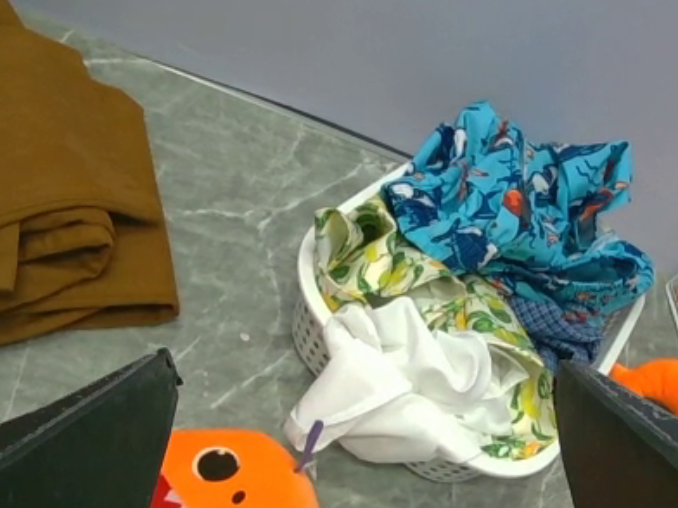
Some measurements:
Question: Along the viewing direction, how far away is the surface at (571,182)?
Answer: Its depth is about 63.0 cm.

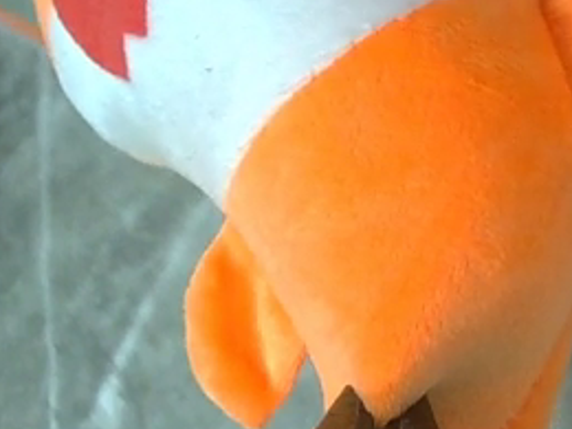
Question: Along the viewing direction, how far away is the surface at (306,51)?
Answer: Its depth is about 13.4 cm.

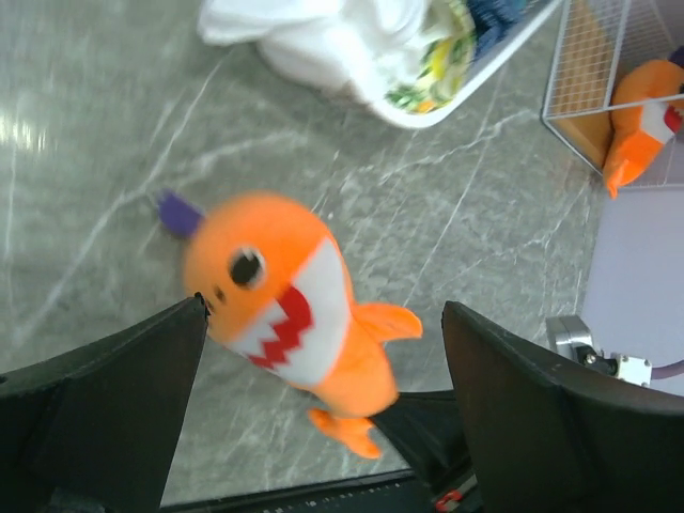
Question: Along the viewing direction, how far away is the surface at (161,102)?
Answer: Its depth is about 28.6 cm.

